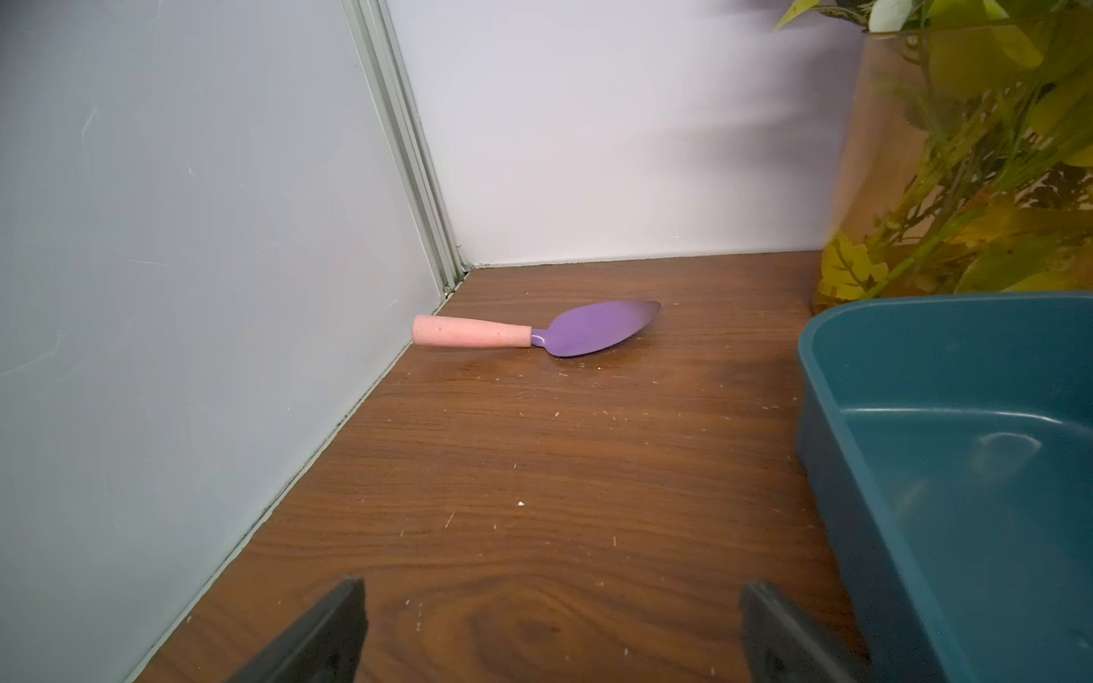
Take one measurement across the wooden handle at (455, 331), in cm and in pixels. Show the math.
Real size ~ 10.8 cm
Endpoints: (412, 329), (530, 336)
Size in pixels = sqrt((530 - 412)**2 + (336 - 329)**2) = 118 px
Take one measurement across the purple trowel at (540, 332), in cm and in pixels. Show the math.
Real size ~ 20.6 cm
Endpoints: (415, 342), (646, 324)
Size in pixels = sqrt((646 - 415)**2 + (342 - 324)**2) = 232 px
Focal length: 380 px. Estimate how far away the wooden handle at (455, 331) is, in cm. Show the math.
Depth = focal length * real size / size in pixels = 380 * 10.8 / 118 = 34.8 cm
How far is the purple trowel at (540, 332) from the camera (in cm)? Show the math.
Depth = focal length * real size / size in pixels = 380 * 20.6 / 232 = 33.7 cm
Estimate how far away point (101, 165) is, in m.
0.21
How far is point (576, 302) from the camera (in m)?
0.40
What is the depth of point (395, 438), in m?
0.29
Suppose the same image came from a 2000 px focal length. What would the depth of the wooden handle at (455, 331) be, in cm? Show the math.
Depth = focal length * real size / size in pixels = 2000 * 10.8 / 118 = 183.1 cm
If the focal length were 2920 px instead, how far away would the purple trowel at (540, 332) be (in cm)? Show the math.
Depth = focal length * real size / size in pixels = 2920 * 20.6 / 232 = 259.3 cm
